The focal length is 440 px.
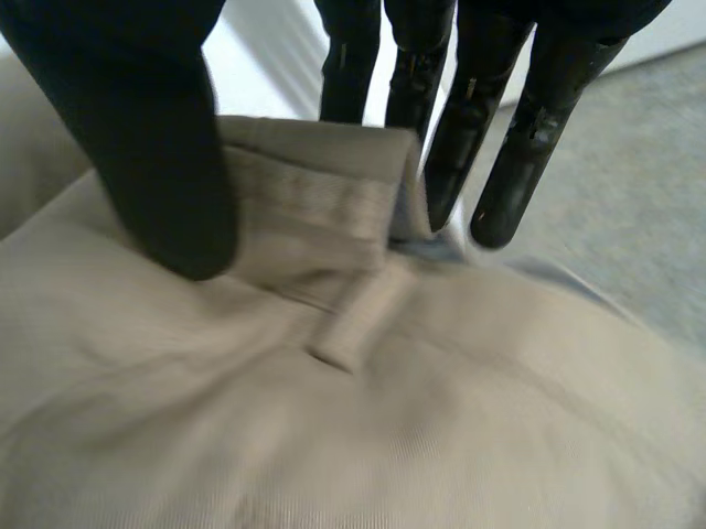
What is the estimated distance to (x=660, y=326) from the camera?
516mm

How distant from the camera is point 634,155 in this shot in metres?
0.641

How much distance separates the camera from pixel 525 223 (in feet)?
2.219

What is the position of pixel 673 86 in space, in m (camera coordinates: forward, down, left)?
(0.668, -0.271, -0.503)

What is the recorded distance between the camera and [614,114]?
69.5 centimetres

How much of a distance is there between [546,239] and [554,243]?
12mm

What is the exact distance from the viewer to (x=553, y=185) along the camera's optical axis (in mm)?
684

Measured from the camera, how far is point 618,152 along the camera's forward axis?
657mm

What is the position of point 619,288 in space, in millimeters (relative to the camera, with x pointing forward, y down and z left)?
(560, 35, -351)

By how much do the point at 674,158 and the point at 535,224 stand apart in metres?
0.204

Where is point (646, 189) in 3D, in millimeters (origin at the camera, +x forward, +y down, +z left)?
(607, -102, -420)

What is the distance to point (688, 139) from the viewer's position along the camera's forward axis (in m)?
0.613

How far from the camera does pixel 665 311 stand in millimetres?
521

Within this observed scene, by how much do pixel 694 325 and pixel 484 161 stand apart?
40.7 centimetres

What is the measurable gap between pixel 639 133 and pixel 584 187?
0.118m

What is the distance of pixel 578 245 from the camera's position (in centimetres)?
61.6

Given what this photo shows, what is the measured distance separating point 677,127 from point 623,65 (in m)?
0.162
